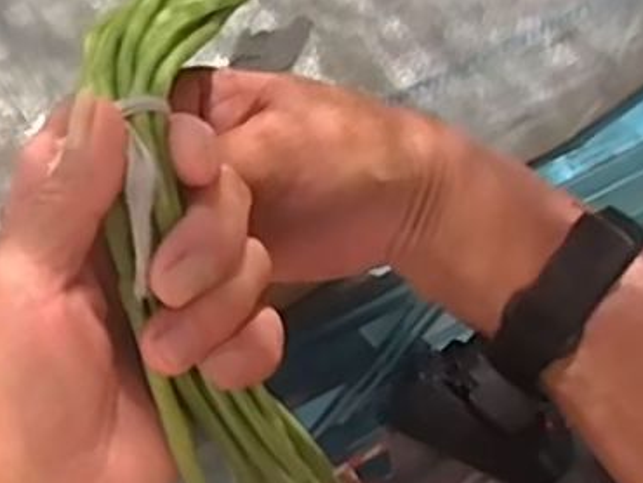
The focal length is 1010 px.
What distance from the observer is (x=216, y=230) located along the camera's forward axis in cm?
30.5

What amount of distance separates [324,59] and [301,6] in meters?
0.04

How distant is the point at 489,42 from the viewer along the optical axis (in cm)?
51.1

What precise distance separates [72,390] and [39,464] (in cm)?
2.3

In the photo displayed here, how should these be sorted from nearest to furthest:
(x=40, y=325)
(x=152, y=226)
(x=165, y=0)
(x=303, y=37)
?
(x=40, y=325), (x=152, y=226), (x=165, y=0), (x=303, y=37)

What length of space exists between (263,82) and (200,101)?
0.078ft

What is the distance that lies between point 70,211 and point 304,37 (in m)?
0.23

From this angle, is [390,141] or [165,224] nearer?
[165,224]

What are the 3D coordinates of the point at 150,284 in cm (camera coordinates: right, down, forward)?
(-5.0, 1.2, 29.3)

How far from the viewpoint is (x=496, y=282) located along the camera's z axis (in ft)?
1.24

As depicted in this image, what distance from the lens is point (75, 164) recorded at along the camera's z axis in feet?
0.95

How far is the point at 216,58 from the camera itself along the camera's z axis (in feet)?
1.61

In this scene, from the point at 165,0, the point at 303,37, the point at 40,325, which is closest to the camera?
the point at 40,325

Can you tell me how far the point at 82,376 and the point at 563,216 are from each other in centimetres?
18.8

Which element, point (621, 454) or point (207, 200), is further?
point (621, 454)

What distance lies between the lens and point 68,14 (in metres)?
0.50

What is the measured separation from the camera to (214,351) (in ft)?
0.98

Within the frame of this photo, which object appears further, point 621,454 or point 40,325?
point 621,454

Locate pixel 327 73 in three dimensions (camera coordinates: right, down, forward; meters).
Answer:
(0.002, -0.078, 0.479)

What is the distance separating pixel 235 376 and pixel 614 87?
28.8 centimetres

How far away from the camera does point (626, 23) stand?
521 millimetres

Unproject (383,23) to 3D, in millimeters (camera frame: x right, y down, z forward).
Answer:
(30, -108, 512)

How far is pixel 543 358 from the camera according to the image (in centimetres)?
37.3
